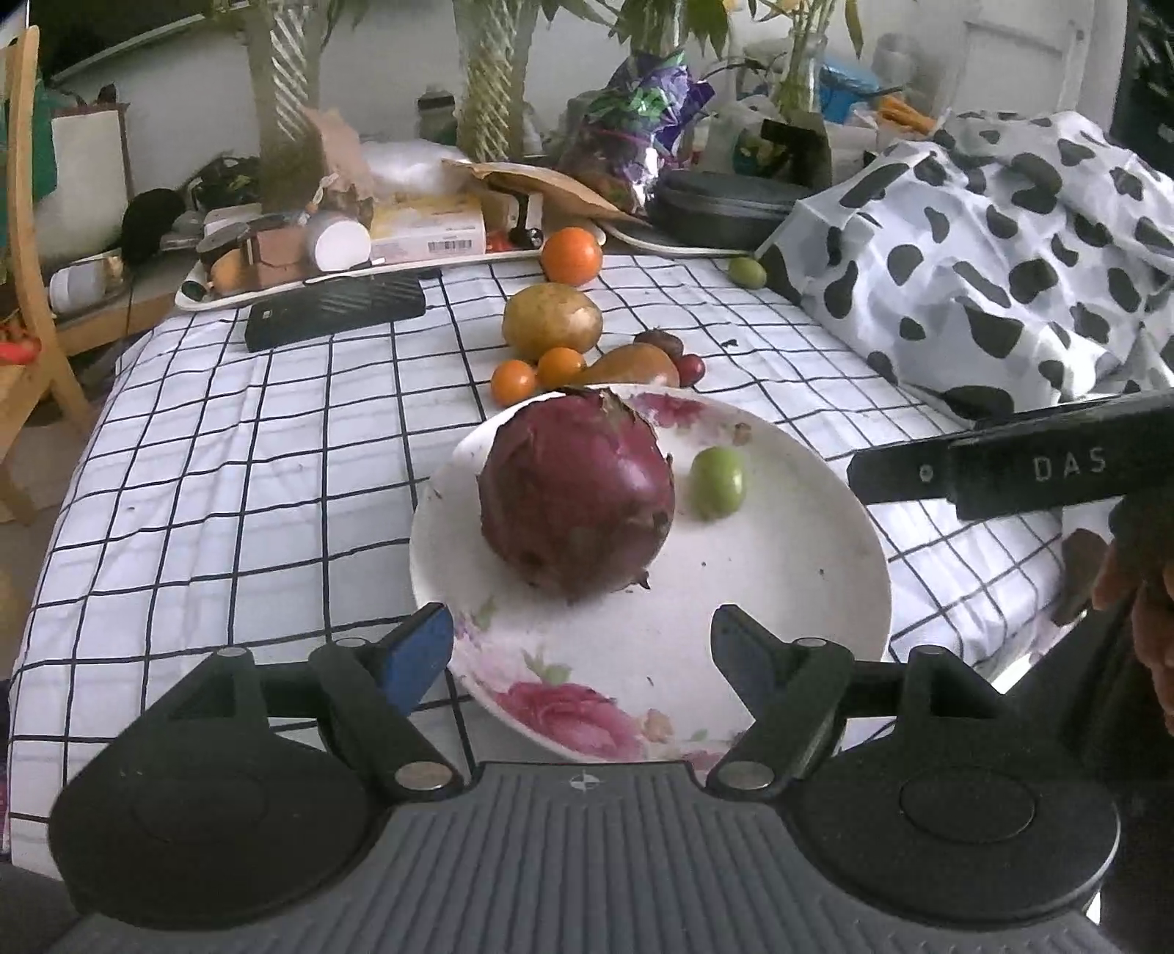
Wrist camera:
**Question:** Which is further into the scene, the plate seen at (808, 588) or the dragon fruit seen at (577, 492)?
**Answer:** the plate

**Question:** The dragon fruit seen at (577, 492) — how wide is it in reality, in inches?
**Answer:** 2.8 inches

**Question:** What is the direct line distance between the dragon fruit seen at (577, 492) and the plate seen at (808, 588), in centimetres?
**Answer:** 12.4 centimetres

